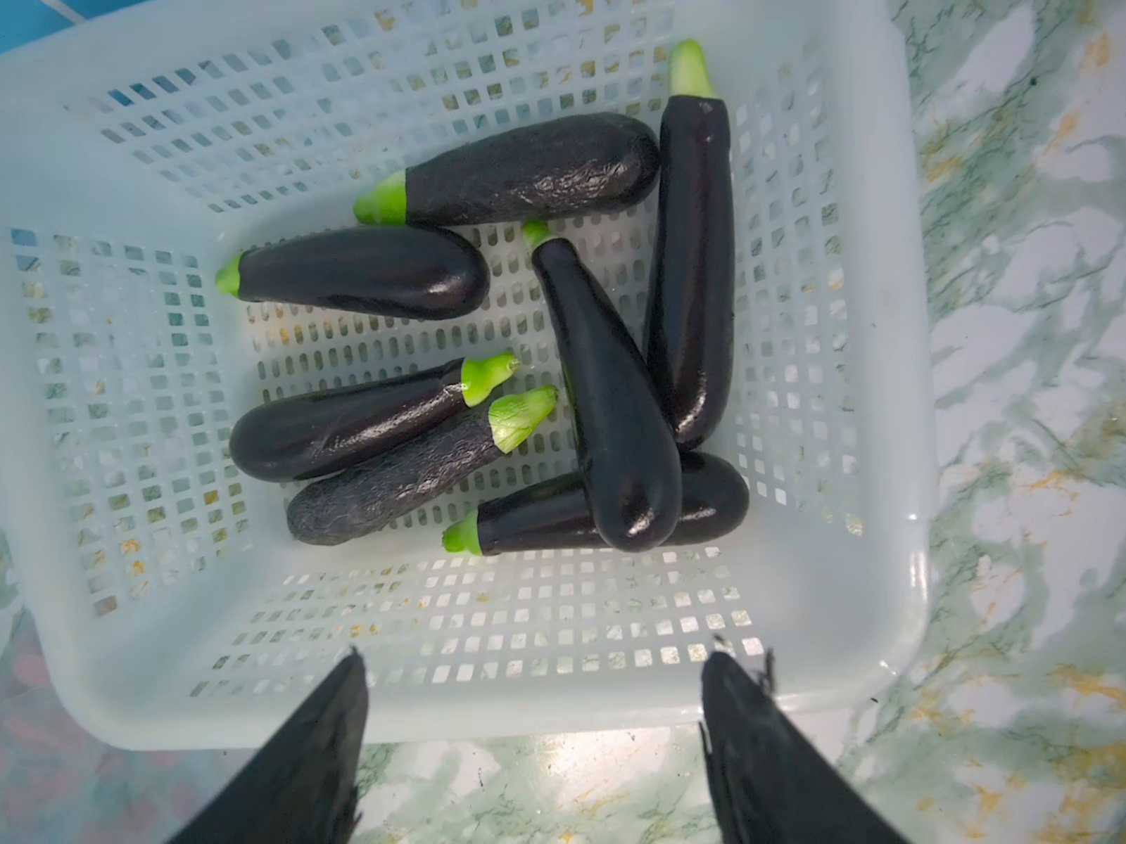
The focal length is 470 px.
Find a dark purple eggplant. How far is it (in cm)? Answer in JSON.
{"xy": [689, 314], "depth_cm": 21.3}
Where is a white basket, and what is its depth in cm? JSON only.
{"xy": [192, 130], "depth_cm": 20.7}
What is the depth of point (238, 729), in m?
0.188
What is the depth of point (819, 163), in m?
0.174
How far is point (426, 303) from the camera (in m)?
0.231
